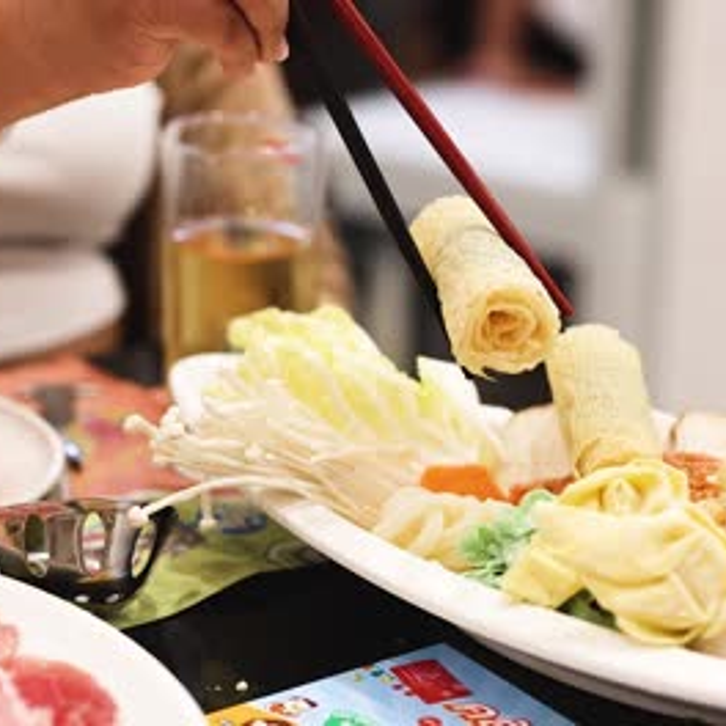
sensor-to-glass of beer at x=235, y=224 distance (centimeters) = 130.3
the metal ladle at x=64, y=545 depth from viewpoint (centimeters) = 101.8
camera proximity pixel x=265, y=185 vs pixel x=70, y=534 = pixel x=70, y=534
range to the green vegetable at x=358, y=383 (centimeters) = 106.8
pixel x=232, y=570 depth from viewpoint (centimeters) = 106.8
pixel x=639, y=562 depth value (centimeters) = 91.5
